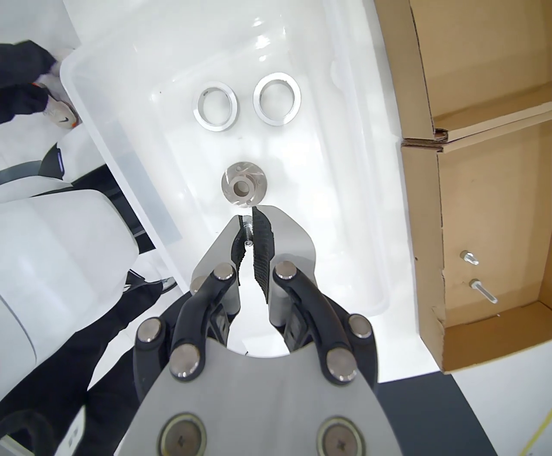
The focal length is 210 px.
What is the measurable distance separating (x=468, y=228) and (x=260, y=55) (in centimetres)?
33.1

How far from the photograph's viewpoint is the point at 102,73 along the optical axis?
0.226 metres

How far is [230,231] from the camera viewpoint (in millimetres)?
115

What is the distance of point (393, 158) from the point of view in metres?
0.230

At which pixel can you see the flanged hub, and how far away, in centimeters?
[243,185], 24.1 centimeters

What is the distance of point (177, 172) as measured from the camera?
263 millimetres

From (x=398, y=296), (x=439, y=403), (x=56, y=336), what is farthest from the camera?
(x=439, y=403)

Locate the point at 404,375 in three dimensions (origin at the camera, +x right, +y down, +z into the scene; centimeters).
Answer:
(26.7, 29.4, 36.8)

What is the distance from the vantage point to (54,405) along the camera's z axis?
0.463 m

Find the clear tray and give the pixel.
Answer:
(320, 172)

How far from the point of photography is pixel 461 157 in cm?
22.2

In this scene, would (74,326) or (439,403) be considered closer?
(74,326)

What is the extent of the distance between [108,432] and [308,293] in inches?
32.56

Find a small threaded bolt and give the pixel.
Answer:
(247,231)

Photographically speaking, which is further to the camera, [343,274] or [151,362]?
[343,274]

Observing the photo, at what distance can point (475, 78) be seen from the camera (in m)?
0.188

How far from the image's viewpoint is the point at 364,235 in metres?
0.271

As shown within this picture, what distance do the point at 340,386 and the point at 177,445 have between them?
0.041 meters

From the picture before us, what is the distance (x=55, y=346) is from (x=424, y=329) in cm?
50.5

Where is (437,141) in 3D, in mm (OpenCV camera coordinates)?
(151, -69, 170)
